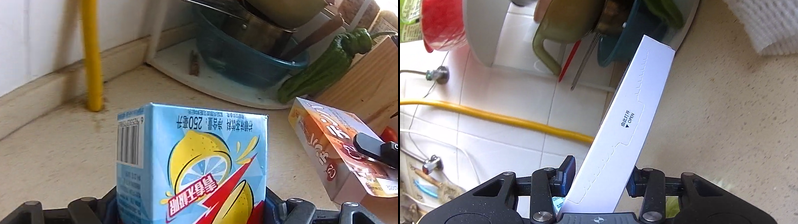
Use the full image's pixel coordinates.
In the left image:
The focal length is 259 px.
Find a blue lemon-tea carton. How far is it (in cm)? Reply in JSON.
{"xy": [200, 180], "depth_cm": 9.4}
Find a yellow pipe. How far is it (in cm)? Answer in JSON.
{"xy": [93, 25], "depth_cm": 23.6}
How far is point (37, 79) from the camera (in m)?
0.24
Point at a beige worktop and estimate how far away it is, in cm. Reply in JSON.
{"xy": [51, 156], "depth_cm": 23.4}
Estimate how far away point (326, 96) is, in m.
0.42
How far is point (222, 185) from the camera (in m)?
0.10
